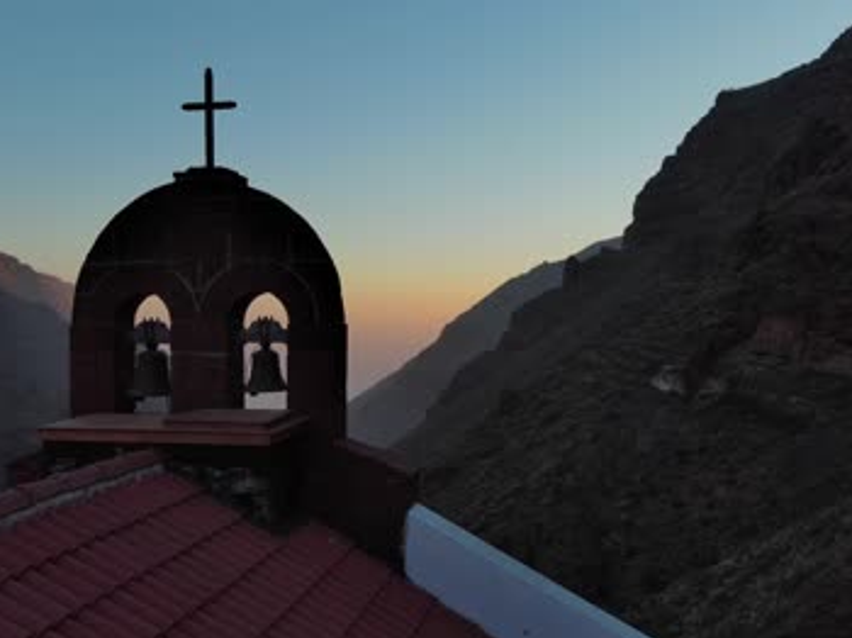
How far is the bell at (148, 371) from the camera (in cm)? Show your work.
Opposite edges: (150, 349), (150, 397)
Real size ≈ 32.5 cm
Apparent size = 397 − 349 = 48 px
Focal length ≈ 790 px
Distance from the camera = focal length × real size / apparent size = 790 × 32.5 / 48 = 534.9 cm
